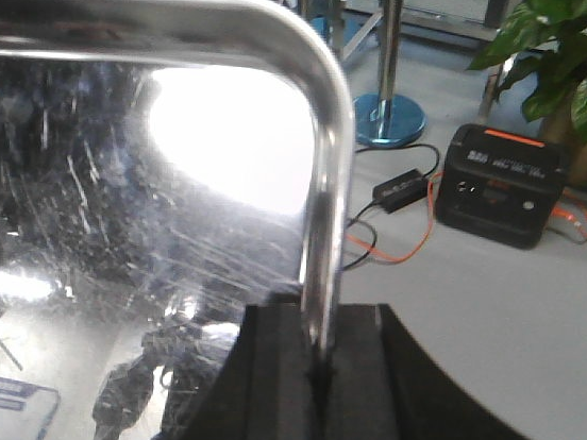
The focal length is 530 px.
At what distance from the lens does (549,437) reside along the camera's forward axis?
3.734 feet

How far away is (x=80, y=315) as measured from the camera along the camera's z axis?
0.706 ft

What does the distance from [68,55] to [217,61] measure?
0.059 m

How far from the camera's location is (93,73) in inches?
7.99

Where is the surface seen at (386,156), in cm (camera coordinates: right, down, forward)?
(32.9, -22.5, 184.9)

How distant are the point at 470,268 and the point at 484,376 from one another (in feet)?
1.081

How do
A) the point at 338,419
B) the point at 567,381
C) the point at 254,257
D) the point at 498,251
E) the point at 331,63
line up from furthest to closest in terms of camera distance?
the point at 498,251 → the point at 567,381 → the point at 254,257 → the point at 331,63 → the point at 338,419

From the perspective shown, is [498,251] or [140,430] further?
[498,251]

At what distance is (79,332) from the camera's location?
0.214 meters

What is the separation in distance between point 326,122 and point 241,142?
0.037 metres

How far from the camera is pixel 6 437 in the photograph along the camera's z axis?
0.661ft

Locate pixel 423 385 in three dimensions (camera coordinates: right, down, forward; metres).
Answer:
(0.022, 0.028, 0.091)

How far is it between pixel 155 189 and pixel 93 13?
66mm

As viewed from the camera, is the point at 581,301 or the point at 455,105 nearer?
the point at 581,301

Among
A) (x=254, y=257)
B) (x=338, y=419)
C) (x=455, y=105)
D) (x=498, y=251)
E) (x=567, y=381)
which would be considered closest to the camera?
(x=338, y=419)

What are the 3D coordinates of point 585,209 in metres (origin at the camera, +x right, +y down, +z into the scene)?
(0.889, -0.031, 1.595)

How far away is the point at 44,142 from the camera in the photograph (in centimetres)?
21.6

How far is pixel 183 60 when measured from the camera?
19.2 centimetres

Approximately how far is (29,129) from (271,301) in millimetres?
123

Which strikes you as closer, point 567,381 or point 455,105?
point 567,381

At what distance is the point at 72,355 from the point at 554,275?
147.6cm

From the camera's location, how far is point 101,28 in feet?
0.610

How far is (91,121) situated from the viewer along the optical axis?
0.210 metres
